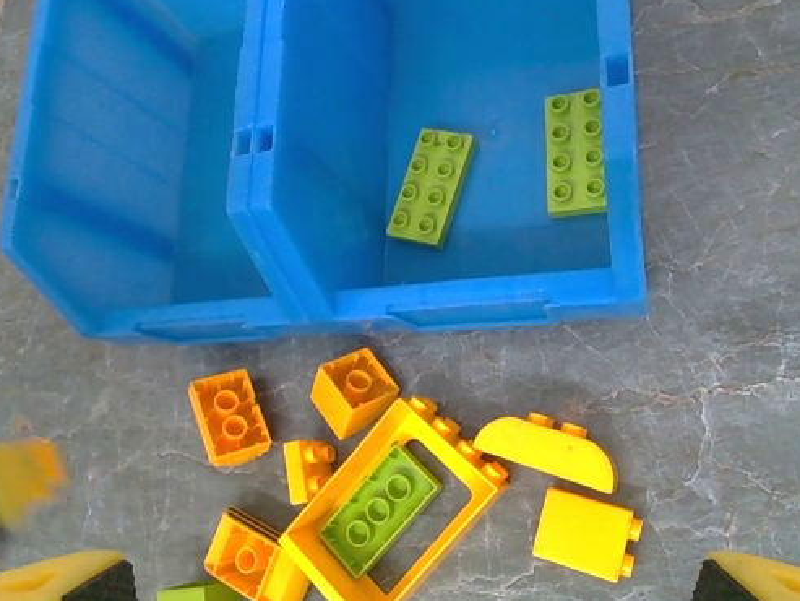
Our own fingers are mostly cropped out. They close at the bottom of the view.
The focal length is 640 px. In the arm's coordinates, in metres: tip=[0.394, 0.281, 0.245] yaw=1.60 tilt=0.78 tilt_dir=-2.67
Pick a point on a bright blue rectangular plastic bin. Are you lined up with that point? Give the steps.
Bright blue rectangular plastic bin: at (437, 301)
Where the gripper would land if lowered straight down: (594, 519)
Offset right in the picture ≈ -0.057 m
Offset up in the picture ≈ 0.096 m
Picture right, in the arm's axes = (cos(yaw), sin(yaw)) = (cos(1.60), sin(1.60)) = (-0.029, 1.000)
Picture up, in the arm's axes = (-sin(yaw), cos(yaw)) = (-1.000, -0.029)
Move = offset right × picture right + offset up × picture up = -0.057 × (-0.029, 1.000) + 0.096 × (-1.000, -0.029) = (-0.094, -0.060) m
Goal = tip + move = (0.394, 0.281) + (-0.094, -0.060) = (0.300, 0.221) m
Length of the move = √((-0.094)² + (-0.060)²) = 0.112 m
Lined up (within 0.02 m)? 0.112 ≥ 0.02, so no
